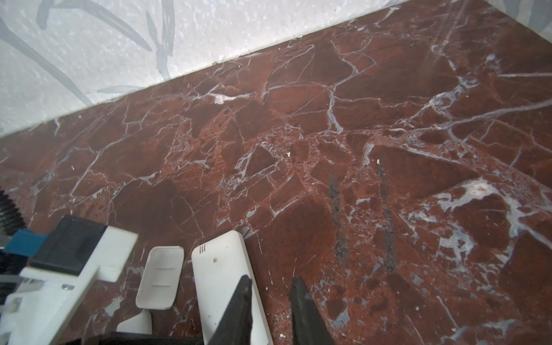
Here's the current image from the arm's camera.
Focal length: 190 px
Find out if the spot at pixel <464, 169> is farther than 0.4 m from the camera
Nope.
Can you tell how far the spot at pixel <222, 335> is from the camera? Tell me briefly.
Approximately 0.061 m.
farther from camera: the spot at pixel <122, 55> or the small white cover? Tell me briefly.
That would be the spot at pixel <122, 55>.
